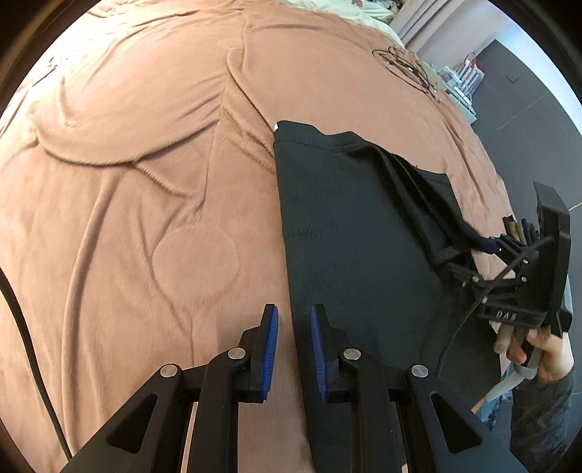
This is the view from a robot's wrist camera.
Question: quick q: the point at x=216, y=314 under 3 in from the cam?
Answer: nope

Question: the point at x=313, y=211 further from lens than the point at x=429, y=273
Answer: nope

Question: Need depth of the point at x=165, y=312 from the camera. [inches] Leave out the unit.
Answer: 4.2

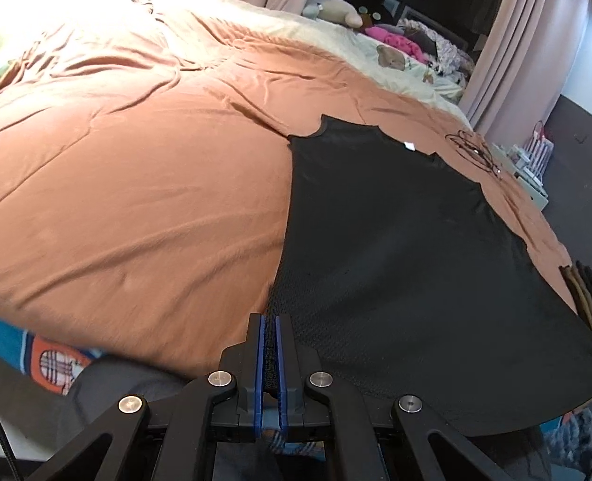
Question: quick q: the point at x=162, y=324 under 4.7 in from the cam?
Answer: nope

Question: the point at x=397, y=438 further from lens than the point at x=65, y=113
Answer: nope

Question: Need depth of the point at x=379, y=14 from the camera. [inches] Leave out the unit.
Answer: 60.1

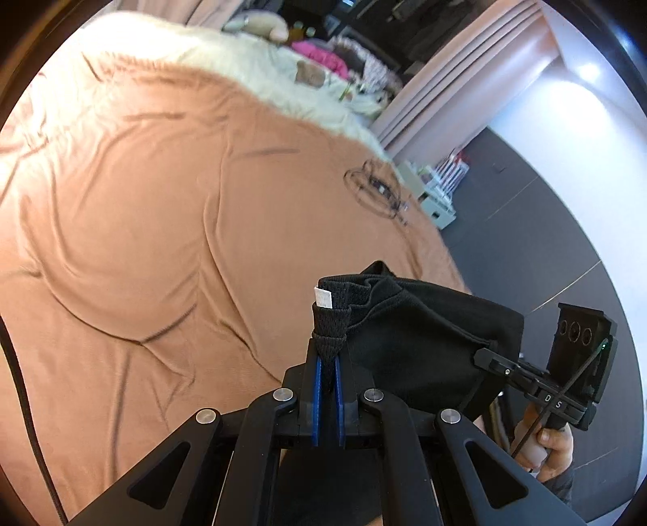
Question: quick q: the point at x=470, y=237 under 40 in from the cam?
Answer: nope

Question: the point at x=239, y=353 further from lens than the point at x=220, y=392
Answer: yep

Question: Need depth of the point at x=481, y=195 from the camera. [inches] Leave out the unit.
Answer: 56.0

